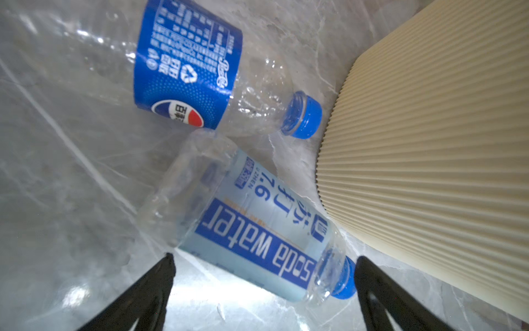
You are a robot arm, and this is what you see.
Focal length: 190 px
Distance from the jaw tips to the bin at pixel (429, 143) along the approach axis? 2.9 cm
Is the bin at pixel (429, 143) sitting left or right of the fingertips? Right
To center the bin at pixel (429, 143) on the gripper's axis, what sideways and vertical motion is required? Right: 8.9 cm, then up: 5.3 cm
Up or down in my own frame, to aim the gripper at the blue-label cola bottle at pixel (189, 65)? Up
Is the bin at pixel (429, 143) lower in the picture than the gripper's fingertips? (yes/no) No
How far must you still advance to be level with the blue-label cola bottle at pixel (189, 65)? 3.2 cm
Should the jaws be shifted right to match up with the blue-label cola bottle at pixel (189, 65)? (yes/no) No
